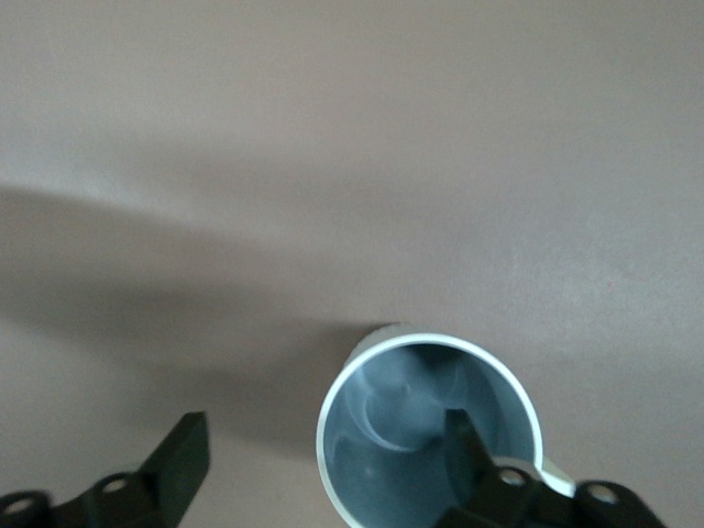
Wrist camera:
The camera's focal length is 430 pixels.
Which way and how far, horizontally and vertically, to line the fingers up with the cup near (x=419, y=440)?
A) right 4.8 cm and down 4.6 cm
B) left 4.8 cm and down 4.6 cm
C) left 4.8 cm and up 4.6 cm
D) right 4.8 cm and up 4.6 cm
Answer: A
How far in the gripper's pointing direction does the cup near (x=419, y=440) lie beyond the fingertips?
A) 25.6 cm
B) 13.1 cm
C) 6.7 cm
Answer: C
